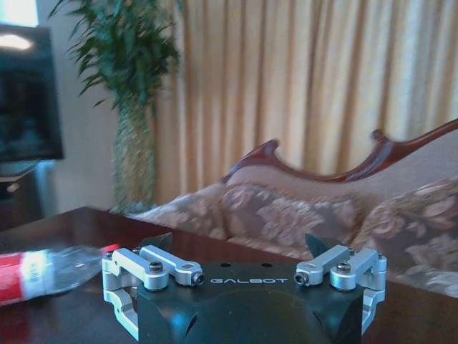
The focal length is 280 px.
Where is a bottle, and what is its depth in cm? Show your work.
Position in the image: (43, 271)
Endpoints: (56, 251), (61, 291)
Span in pixels = sqrt((61 - 56)^2 + (291 - 251)^2) = 40 px
True span: about 5.3 cm
Depth = focal length * true span / span in pixels = 280 * 5.3 / 40 = 37.1 cm
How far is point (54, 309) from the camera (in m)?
0.345
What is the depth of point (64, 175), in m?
2.461
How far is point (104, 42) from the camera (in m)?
1.798
